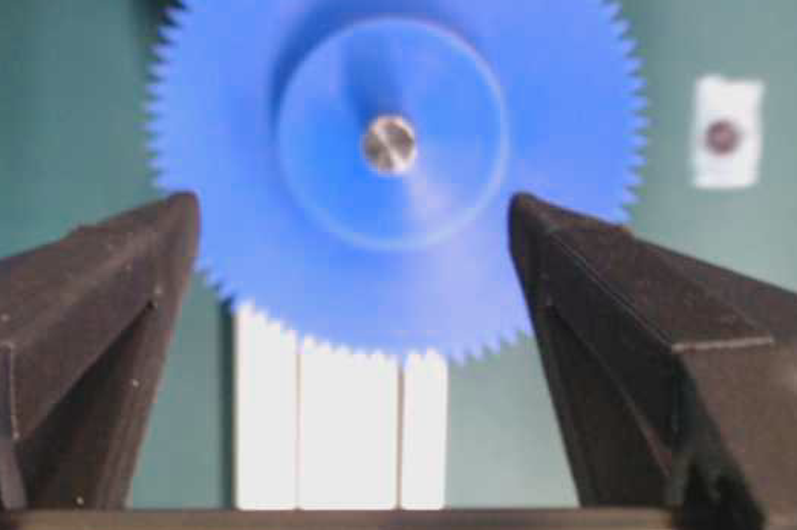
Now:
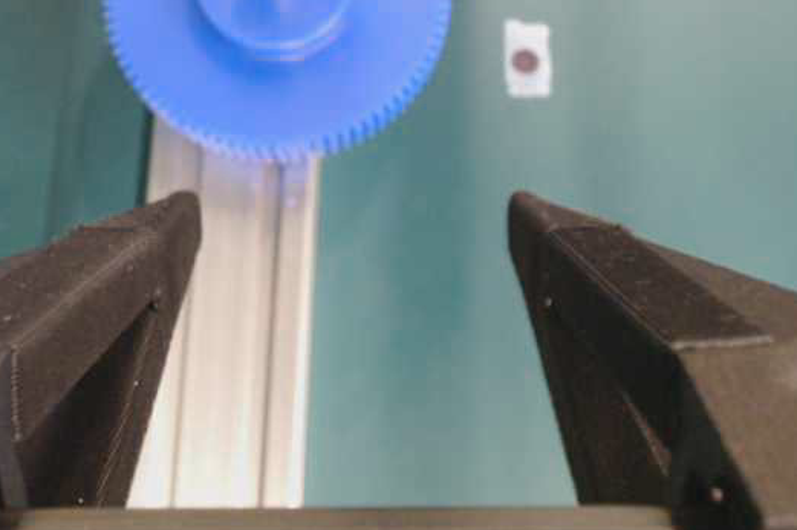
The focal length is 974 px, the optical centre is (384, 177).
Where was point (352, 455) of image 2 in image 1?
out of view
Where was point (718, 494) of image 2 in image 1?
on the gripper
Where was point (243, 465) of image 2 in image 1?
out of view
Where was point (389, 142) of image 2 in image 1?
hidden
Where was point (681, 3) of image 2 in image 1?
out of view
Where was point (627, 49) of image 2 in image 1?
out of view
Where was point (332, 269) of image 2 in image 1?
[472, 413]
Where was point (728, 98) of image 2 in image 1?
out of view
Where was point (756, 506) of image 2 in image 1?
on the gripper
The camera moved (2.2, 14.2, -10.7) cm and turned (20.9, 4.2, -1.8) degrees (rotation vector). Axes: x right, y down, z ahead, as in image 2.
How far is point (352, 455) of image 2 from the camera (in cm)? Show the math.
In image 1: out of view, so can't triangulate
Estimated depth ≈ 34.2 cm
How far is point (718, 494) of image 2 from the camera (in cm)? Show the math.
In image 1: it moves with the camera, so can't triangulate
Estimated depth ≈ 9.2 cm
